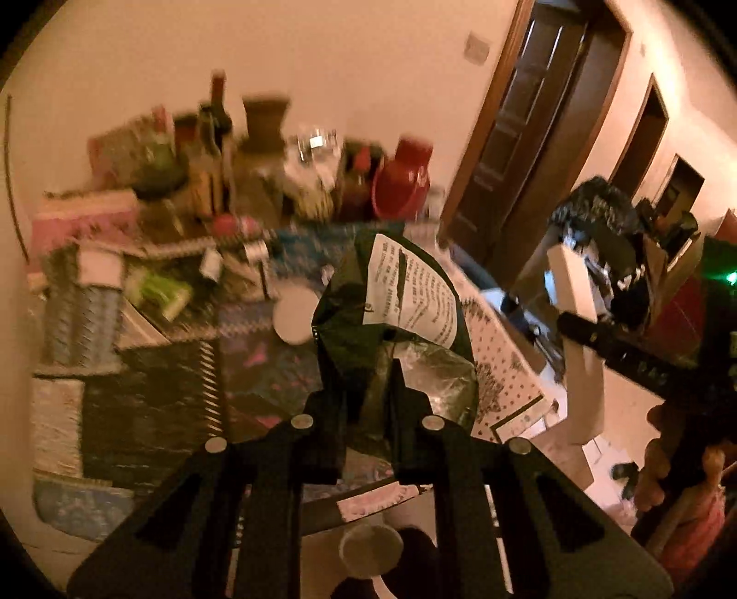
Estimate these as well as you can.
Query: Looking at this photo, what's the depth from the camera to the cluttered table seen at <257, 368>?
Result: It's roughly 0.314 metres from the lens.
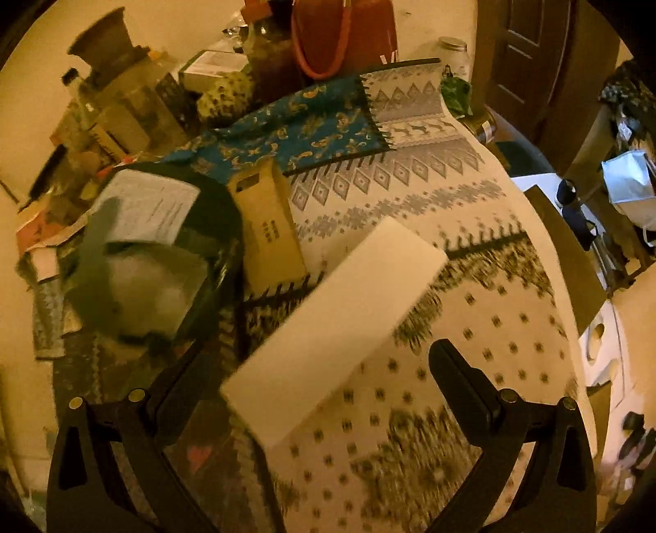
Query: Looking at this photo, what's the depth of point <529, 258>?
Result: It's roughly 0.139 metres from the lens.
